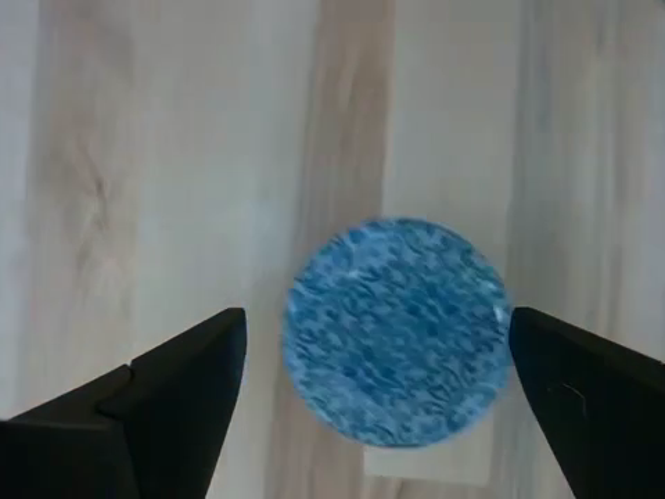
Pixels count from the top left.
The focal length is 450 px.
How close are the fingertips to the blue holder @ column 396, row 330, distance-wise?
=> 0.6cm
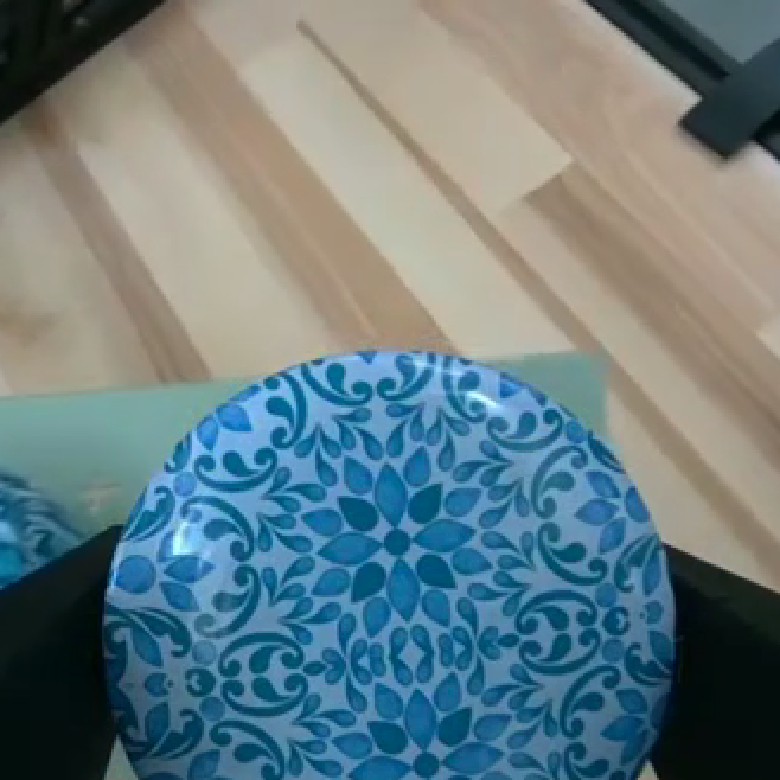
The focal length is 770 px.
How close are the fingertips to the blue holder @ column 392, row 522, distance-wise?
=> 3.0cm
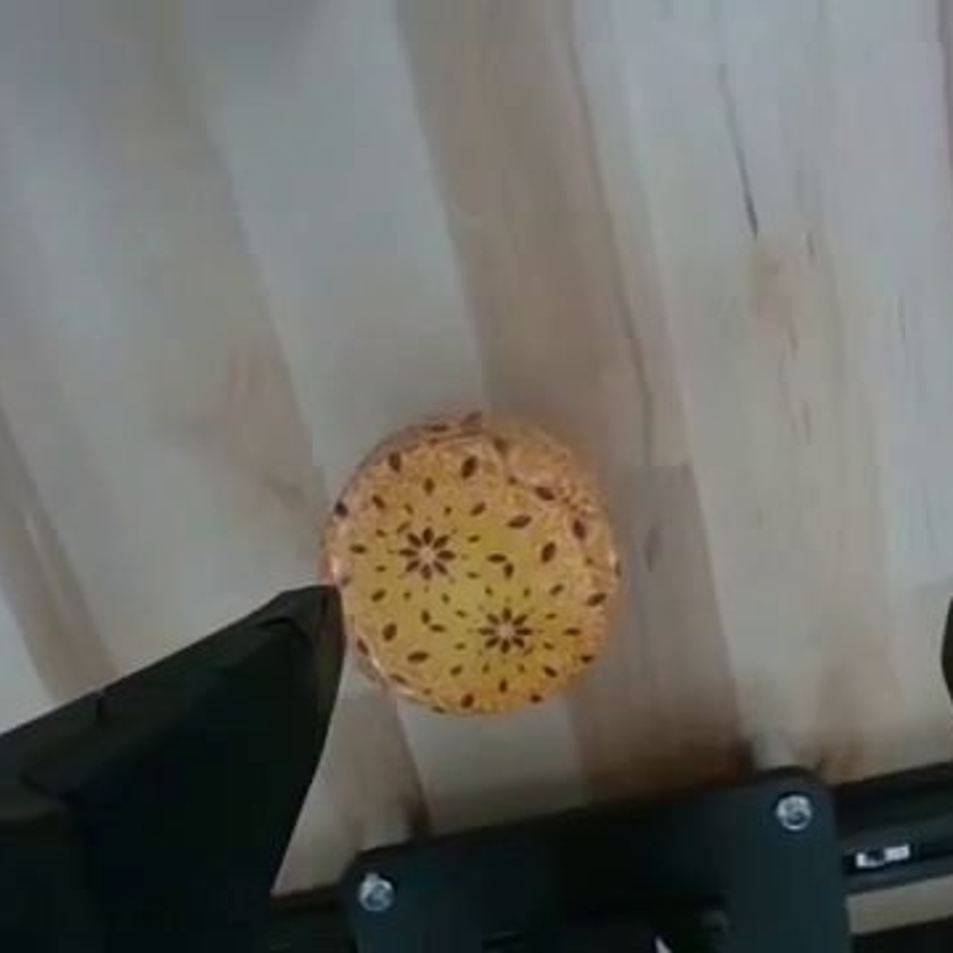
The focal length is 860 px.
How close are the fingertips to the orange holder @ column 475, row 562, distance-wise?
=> 7.0cm
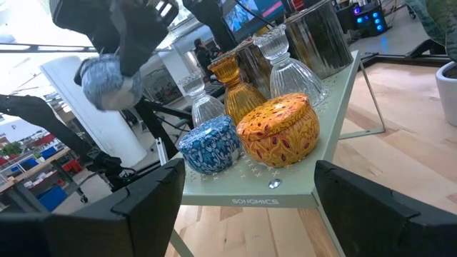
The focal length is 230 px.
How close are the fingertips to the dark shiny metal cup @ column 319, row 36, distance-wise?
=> 28.6cm
